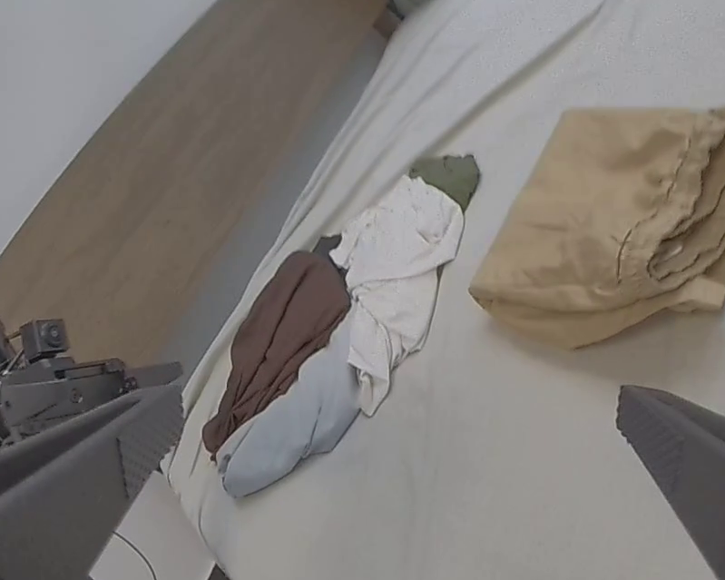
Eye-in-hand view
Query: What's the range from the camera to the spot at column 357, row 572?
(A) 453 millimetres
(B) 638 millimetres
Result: A
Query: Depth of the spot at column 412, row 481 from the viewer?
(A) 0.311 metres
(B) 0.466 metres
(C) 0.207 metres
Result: B
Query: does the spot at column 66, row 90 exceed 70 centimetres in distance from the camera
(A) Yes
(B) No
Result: A
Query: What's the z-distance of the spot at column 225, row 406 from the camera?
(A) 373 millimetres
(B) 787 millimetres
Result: B
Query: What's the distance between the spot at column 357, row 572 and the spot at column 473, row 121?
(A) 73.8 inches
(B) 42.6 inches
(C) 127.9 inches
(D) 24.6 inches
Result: D
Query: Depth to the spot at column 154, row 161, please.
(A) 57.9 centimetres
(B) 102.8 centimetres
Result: B
